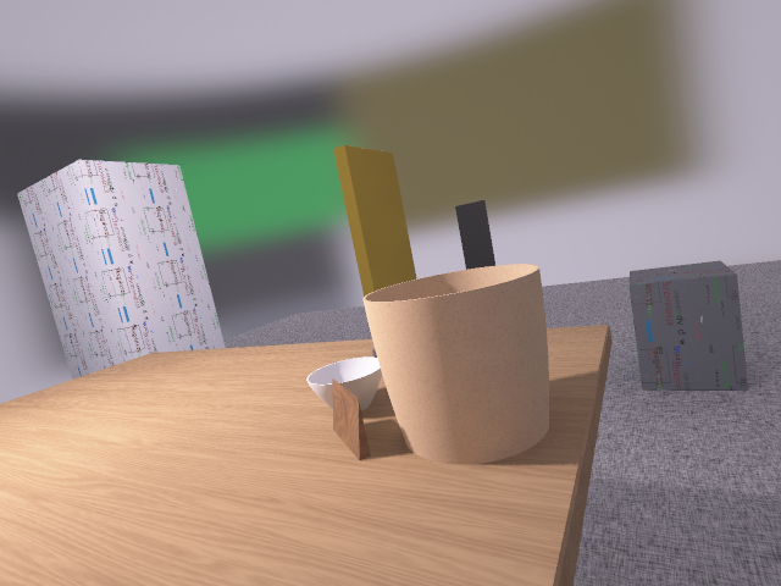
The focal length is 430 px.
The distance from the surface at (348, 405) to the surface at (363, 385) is 6.3 cm.
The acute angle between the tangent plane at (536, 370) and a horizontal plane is 85°.
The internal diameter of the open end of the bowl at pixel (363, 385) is 8.8 cm.
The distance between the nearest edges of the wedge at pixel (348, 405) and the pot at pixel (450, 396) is 2.6 cm.
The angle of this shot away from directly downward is 83°.
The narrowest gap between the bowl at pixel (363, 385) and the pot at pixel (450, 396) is 4.3 cm.
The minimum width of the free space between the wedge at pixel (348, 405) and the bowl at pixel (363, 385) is 0.4 cm.
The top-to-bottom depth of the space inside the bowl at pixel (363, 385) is 4.4 cm.
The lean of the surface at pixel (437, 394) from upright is 5°.
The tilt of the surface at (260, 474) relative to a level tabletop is 0°.
